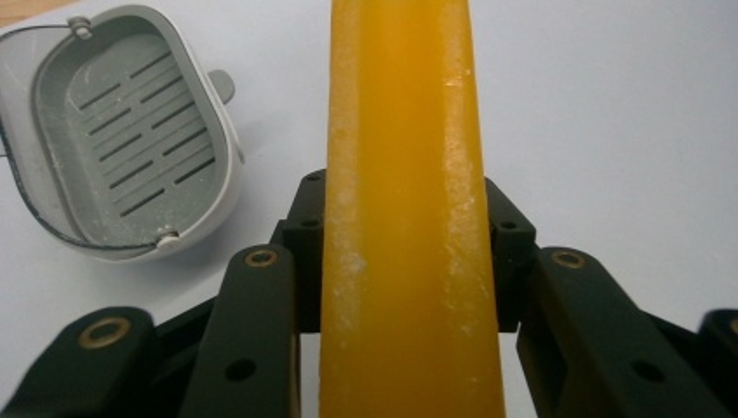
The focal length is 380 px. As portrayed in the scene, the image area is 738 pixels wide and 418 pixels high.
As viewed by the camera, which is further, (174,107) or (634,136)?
(634,136)

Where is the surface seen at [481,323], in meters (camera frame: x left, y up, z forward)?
(-0.021, -0.021, 0.070)

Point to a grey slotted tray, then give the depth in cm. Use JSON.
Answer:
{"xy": [122, 157], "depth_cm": 18.4}

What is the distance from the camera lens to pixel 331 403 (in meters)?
0.07

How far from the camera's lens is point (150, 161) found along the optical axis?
182mm

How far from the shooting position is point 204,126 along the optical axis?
18.0 cm

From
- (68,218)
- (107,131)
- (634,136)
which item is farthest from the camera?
(634,136)

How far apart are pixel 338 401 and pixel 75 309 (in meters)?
0.19

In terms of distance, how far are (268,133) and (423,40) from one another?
0.16 meters

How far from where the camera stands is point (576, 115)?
0.827 ft

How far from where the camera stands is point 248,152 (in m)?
0.22

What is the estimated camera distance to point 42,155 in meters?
0.17

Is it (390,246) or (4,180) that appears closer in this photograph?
(390,246)

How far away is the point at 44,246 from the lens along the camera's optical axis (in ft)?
0.65

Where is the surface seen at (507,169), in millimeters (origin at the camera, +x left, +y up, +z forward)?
(-87, 25, 237)

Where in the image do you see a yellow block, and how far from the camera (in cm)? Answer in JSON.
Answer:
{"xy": [409, 216], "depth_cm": 7.5}

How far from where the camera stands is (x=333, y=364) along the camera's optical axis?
0.223 feet

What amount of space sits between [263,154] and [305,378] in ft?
0.42

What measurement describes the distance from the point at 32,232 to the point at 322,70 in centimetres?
18.6
